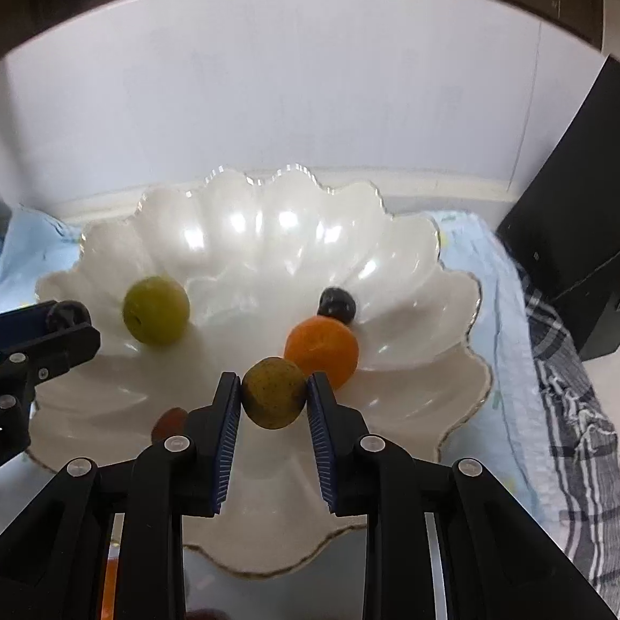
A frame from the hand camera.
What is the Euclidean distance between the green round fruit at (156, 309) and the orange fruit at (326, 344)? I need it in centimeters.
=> About 10.9 cm.
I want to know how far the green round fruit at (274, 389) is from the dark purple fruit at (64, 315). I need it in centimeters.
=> About 10.9 cm.
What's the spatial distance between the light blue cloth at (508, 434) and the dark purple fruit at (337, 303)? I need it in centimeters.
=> About 15.1 cm.
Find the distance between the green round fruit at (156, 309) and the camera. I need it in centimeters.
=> About 20.5 cm.
